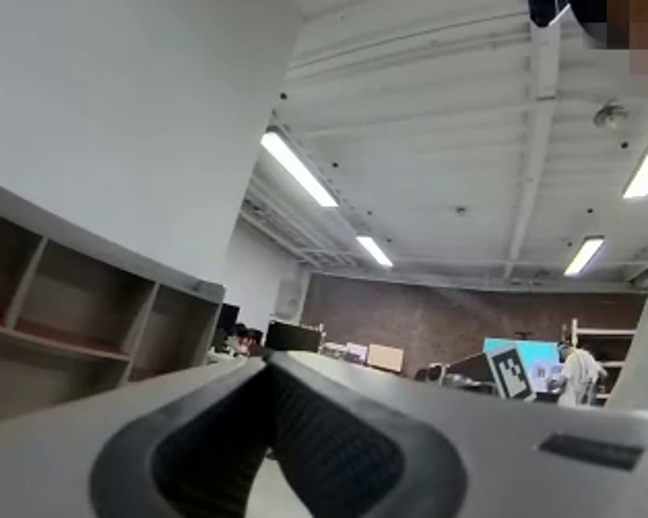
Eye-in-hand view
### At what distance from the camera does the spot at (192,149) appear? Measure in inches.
37 in.

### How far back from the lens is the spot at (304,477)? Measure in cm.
9 cm.

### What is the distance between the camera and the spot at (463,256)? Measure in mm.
4939 mm.

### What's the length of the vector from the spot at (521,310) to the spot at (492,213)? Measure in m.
2.45 m.

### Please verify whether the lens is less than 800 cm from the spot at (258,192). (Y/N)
Y.

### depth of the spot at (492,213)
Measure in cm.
342 cm.

